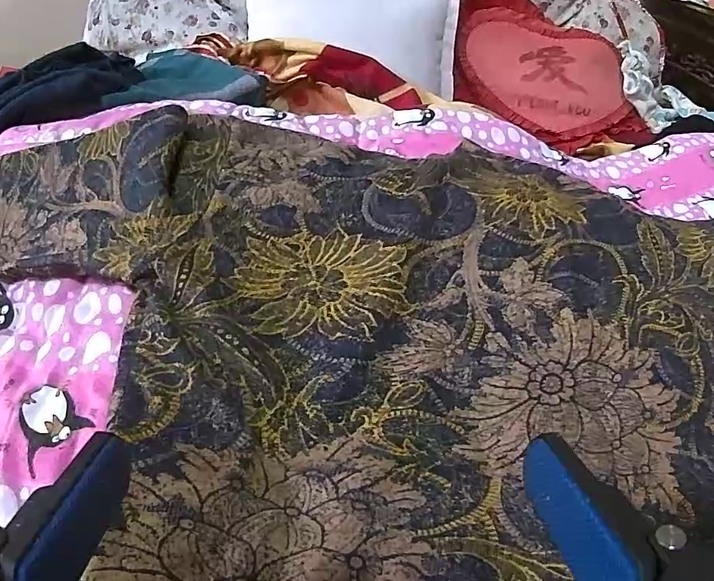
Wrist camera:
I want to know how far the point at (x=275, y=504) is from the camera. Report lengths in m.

0.187 metres.

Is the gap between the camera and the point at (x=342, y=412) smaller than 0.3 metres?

Yes.

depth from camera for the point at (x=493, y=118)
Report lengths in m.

0.534 metres.

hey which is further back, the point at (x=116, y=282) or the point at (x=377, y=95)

The point at (x=377, y=95).

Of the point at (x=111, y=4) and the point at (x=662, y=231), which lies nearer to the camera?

The point at (x=662, y=231).

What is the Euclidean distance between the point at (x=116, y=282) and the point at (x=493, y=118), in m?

0.468 metres.

